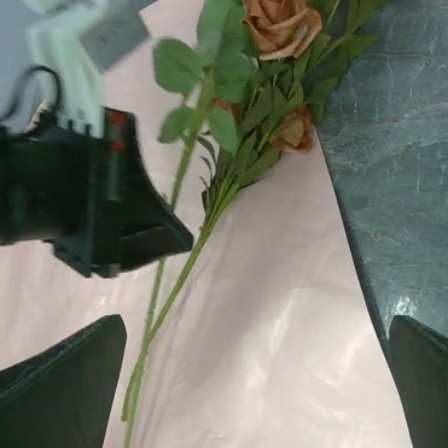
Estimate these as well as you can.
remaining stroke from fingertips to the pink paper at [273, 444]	0.046m
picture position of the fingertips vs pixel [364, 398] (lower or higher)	higher
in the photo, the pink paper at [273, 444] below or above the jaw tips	below
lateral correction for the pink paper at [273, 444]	right
